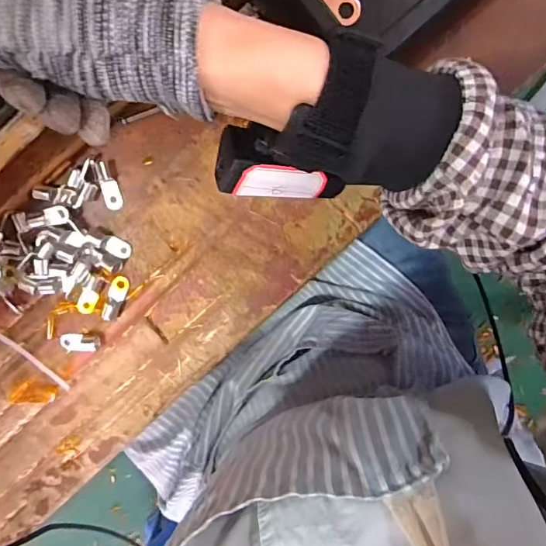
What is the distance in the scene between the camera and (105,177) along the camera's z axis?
31.8cm

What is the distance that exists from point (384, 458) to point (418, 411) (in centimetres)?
4.6

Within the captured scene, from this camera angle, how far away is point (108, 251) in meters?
0.325

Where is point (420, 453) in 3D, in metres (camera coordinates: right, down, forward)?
(0.072, 0.088, 0.219)

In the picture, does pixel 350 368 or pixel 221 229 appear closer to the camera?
pixel 221 229

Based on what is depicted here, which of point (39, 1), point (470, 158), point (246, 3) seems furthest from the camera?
point (246, 3)

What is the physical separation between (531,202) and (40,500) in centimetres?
40.4

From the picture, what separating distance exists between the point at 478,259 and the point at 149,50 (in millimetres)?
176

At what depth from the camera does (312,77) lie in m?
0.174

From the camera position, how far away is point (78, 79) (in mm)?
162

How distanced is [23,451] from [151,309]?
0.159m

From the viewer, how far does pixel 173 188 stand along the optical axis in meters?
0.321

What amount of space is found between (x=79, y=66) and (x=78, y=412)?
278 mm

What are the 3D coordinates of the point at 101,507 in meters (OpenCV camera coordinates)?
(-0.421, 0.575, 1.103)

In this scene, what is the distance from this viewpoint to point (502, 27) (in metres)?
0.294

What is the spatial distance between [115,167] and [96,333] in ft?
0.406

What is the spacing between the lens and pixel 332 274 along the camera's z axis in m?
0.527

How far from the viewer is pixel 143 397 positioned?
346mm

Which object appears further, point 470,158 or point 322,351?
point 322,351

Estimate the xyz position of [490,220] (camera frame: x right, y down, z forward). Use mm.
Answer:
(95, -23, 193)

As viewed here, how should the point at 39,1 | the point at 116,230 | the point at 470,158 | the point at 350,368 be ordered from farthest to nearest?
the point at 350,368 > the point at 116,230 > the point at 470,158 > the point at 39,1

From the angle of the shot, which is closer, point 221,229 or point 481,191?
point 481,191

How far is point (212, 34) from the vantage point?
16.1 centimetres
